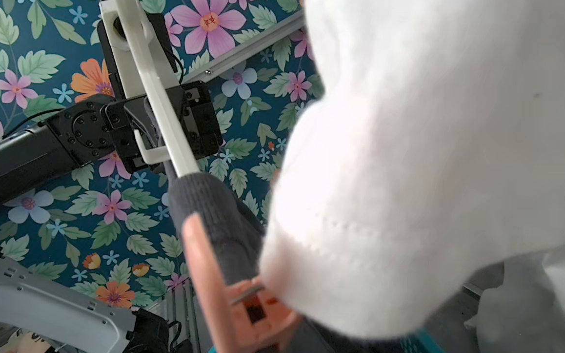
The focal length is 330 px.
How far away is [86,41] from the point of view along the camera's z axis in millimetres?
684

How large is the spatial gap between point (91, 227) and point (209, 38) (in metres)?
0.47

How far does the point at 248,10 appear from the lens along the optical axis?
75.0 cm

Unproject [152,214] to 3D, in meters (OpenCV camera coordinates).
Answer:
(-0.310, 0.088, 0.802)

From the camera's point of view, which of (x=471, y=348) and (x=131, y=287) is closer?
(x=471, y=348)

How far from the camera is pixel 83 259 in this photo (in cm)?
77.7

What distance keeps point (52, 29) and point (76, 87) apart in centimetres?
9.7

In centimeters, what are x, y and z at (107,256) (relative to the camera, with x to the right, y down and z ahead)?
(-41.9, 18.1, 79.2)

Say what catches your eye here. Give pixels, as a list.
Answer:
- white shirt [448,132]

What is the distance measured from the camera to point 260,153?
2.769ft

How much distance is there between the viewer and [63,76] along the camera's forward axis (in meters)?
0.69

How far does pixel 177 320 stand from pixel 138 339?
26.4 centimetres

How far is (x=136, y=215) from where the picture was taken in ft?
2.60

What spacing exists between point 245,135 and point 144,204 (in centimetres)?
28.4

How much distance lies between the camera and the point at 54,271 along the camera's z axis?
764 millimetres

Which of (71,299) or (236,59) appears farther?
(236,59)

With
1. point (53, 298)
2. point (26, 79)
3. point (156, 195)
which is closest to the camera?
point (53, 298)

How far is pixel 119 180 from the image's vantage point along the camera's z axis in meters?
0.76
